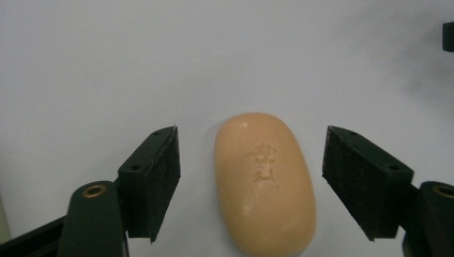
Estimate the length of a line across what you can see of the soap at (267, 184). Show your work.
Real size ≈ 5.6 cm
Edges: (217, 194), (309, 176)
Size in the image = √((309 − 217)² + (194 − 176)²) = 94 px
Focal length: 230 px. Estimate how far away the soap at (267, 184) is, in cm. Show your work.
Depth = focal length × real size ÷ size in the image = 230 × 5.6 ÷ 94 = 13.7 cm
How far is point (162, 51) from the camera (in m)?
0.220
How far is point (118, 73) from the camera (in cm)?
20.4
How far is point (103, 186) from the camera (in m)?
0.067
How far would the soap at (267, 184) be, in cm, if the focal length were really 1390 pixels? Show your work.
Depth = focal length × real size ÷ size in the image = 1390 × 5.6 ÷ 94 = 82.8 cm
